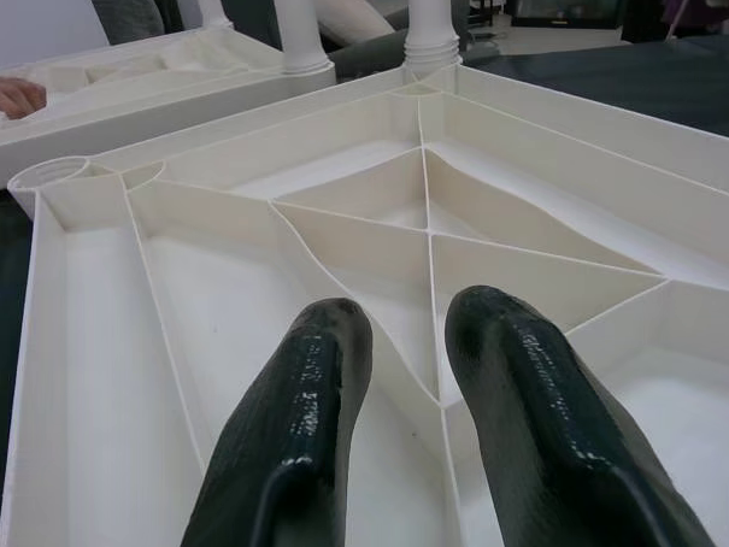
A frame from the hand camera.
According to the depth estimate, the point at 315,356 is 7.0 cm from the camera.
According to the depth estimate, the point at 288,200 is 24.5 cm from the camera.
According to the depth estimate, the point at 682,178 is 19.5 cm from the camera.
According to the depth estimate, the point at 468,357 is 8.6 cm from the camera.
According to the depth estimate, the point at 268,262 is 23.2 cm from the camera.
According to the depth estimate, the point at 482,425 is 8.1 cm from the camera.
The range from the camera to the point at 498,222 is 22.6 cm.
